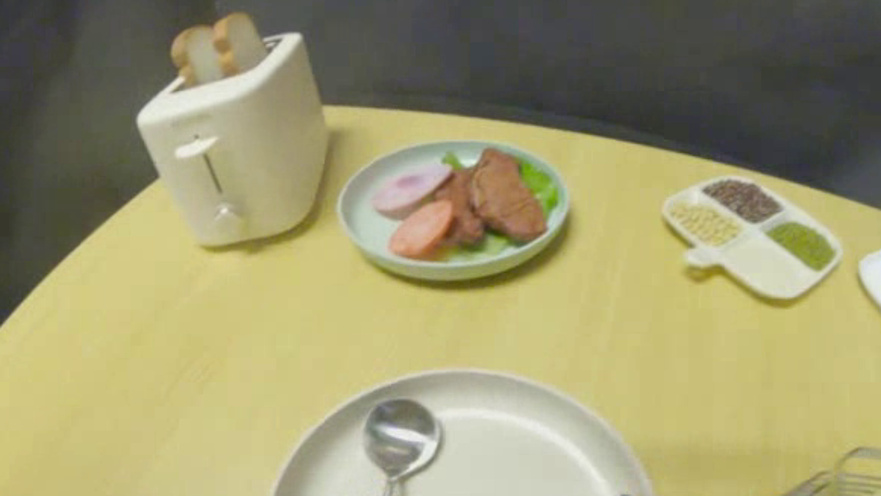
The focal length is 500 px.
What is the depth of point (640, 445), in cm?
29.8
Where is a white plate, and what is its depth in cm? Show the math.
Pixel: (369, 226)
Edges: (338, 210), (567, 210)
Apparent size = 567 - 338 = 229 px
Real size ≈ 21.6 cm
Depth = focal length * real size / apparent size = 500 * 21.6 / 229 = 47.2 cm
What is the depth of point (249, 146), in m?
0.35
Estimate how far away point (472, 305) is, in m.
0.39
